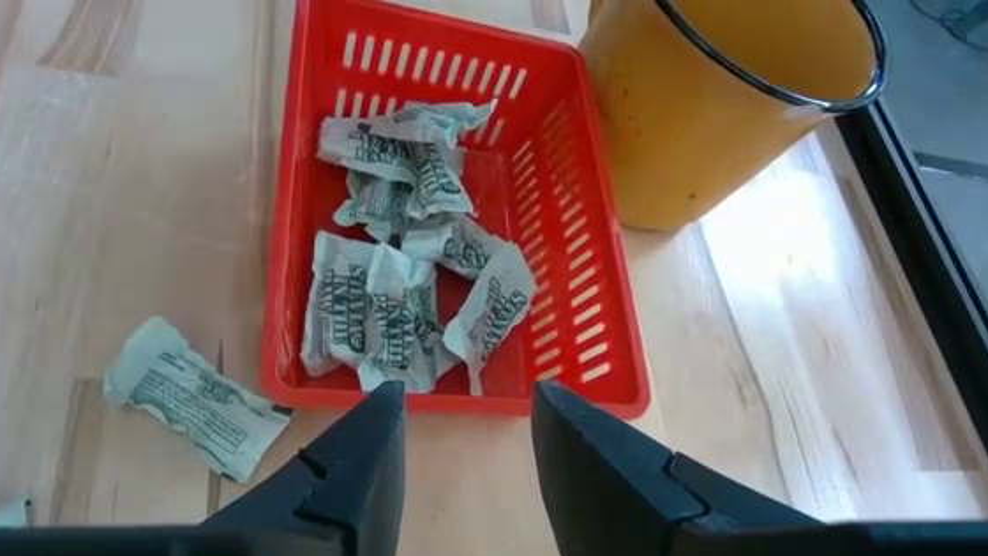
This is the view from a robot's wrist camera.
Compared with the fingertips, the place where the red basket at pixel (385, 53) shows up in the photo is higher.
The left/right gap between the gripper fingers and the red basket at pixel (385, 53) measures 26 millimeters left.
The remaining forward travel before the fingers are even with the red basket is 148 millimeters.
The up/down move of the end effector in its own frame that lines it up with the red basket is 72 millimeters up.
